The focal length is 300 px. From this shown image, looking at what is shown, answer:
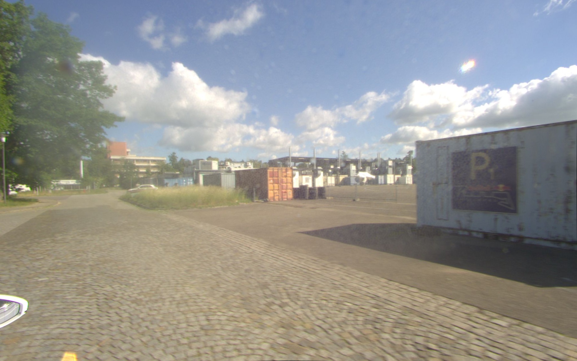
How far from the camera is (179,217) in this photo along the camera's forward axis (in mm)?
14007

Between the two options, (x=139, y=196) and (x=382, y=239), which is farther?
(x=139, y=196)

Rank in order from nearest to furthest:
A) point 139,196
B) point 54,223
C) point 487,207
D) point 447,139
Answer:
point 487,207 < point 447,139 < point 54,223 < point 139,196

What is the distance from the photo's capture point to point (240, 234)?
883cm

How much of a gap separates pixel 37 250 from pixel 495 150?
10.9 meters

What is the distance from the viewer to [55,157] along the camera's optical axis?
92.3 feet

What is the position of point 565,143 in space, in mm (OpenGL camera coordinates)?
(5704, 853, -6095)

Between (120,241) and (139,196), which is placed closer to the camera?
(120,241)

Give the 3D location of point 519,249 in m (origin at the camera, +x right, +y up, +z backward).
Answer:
(4.81, -1.28, -6.15)

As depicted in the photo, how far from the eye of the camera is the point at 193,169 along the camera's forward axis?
54.8m

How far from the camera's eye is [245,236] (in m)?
8.62

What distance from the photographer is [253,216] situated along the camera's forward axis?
1293 cm

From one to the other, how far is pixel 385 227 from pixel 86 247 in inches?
323

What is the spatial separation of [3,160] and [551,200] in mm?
37767

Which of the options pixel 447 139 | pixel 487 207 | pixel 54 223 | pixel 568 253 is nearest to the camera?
pixel 568 253

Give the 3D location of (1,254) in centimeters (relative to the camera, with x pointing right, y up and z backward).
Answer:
(-612, -141, -629)

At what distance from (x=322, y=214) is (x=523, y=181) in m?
7.74

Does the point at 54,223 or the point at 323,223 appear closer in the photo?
the point at 323,223

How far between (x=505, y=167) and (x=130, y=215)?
15442 millimetres

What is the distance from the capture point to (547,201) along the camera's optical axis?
6356mm

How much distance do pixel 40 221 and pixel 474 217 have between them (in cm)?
1571

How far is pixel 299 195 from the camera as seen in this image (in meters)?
25.1

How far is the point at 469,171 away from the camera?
7609 mm
